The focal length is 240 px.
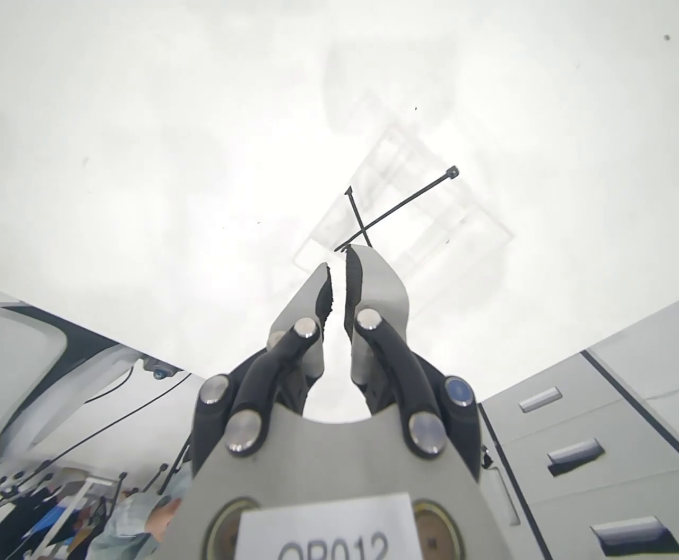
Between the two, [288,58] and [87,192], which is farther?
[87,192]

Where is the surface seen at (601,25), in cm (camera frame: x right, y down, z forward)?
(12.2, -11.7, 11.5)

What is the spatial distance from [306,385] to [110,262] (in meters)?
0.229

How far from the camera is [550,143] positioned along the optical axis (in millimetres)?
143

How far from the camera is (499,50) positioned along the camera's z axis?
0.400 ft

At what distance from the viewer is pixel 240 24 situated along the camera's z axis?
0.121 m

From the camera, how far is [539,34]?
0.387ft

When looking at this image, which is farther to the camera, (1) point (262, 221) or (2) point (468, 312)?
(2) point (468, 312)

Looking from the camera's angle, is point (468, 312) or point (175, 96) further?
point (468, 312)

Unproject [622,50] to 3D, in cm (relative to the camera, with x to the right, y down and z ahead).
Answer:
(13.7, -10.9, 11.9)

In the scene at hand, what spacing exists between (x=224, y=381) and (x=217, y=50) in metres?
0.163

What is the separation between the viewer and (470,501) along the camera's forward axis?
49mm

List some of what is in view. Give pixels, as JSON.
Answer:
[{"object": "clear plastic stand", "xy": [472, 226]}]

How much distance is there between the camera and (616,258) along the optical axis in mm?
181

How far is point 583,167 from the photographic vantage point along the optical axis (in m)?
0.149

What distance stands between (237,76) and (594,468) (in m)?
0.941

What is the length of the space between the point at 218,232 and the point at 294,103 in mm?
110

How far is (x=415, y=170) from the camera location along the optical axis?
0.505ft
